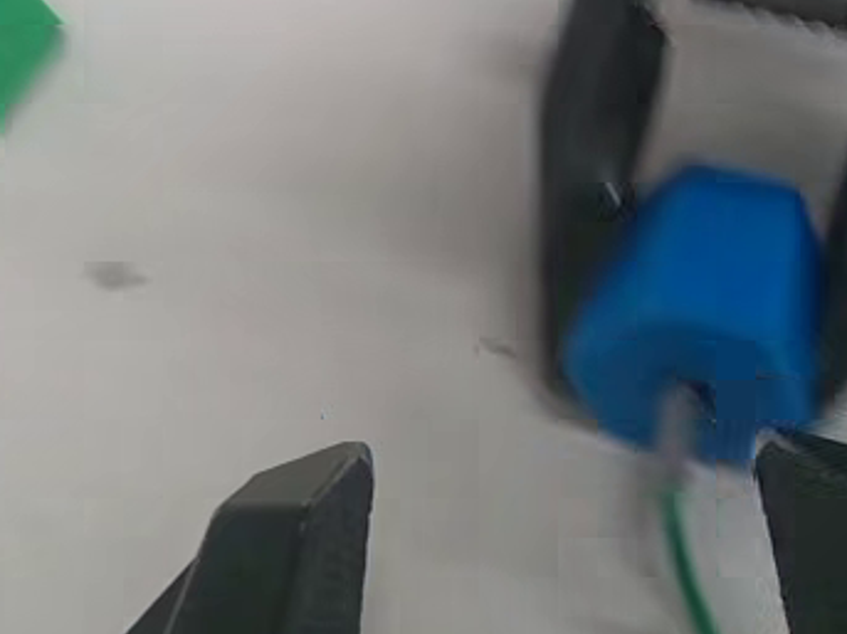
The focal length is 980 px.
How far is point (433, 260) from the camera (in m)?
0.16
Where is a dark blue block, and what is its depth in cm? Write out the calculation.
Position in the image: (707, 299)
Edges: (595, 287), (812, 336)
Size in the image = sqrt((812 - 595)^2 + (336 - 287)^2) = 222 px
Physical size ≈ 2.8 cm
Distance from the camera = focal length * physical size / size in the image = 980 * 2.8 / 222 = 12.4 cm
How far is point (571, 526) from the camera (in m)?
0.13
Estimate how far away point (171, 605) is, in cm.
6.9
